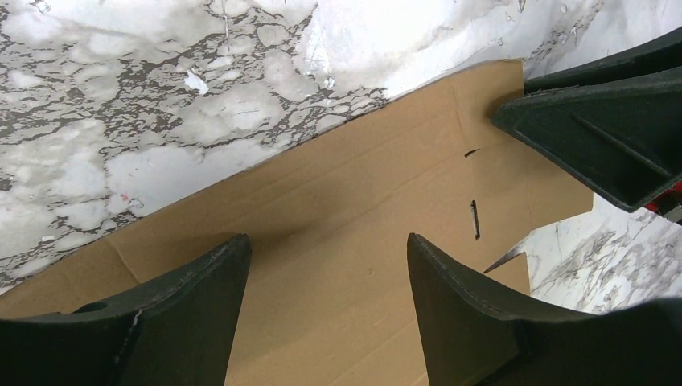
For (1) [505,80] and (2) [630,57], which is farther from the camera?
(1) [505,80]

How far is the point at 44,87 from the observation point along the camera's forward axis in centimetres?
10.8

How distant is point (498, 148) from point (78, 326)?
0.723ft

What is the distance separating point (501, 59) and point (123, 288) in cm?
22.2

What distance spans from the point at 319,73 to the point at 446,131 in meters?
0.08

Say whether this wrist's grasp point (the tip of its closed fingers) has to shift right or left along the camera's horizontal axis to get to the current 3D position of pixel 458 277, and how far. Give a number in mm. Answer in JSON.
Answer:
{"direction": "right", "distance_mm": 38}

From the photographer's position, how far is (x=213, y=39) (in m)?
0.13

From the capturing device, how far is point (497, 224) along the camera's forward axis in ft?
0.79

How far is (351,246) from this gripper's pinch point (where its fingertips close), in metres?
0.04

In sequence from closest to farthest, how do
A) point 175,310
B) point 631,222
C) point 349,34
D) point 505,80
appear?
point 175,310 → point 349,34 → point 505,80 → point 631,222

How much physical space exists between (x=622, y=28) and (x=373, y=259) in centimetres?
25.4

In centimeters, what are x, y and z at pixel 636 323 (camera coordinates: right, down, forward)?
(3.2, 1.4, 3.8)

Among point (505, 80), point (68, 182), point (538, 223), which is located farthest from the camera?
point (538, 223)

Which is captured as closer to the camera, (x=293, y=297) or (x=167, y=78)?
(x=167, y=78)

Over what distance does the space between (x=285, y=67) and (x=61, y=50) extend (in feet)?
0.24

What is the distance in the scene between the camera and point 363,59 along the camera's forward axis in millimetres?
159

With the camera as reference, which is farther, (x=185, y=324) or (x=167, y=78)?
(x=167, y=78)

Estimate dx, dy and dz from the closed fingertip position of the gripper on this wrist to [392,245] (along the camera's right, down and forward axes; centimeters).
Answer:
(3.5, 0.9, 4.8)

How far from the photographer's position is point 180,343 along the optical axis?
0.274ft

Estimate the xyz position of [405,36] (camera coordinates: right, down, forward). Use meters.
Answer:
(0.029, -0.077, 0.167)

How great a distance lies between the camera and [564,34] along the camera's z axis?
0.736ft

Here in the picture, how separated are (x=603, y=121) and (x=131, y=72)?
201 mm

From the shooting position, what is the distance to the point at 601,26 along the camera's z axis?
0.24 m

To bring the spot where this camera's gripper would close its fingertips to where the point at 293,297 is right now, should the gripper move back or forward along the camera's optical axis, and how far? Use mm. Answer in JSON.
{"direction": "forward", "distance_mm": 25}

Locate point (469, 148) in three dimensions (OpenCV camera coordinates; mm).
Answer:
(74, -29, 205)

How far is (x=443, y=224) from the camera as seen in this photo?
0.21 metres

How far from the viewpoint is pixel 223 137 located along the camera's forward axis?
0.14 m
